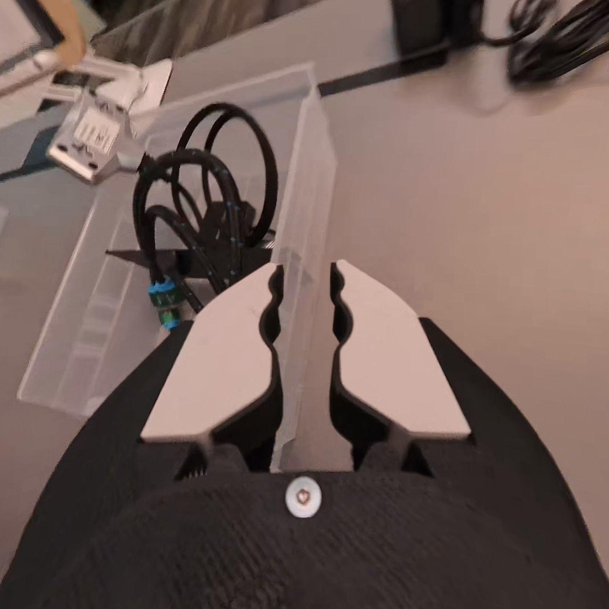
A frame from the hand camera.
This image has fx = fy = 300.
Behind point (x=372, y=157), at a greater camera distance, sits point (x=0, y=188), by 35.1 cm.
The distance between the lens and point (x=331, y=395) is 8.2 cm.
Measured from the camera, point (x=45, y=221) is 52.6 cm away.
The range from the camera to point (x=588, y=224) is 20.9 cm.
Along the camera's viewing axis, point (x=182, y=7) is 218.5 cm out.
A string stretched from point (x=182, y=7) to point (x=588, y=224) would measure 317.8 cm.
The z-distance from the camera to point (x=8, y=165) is 66.7 cm.
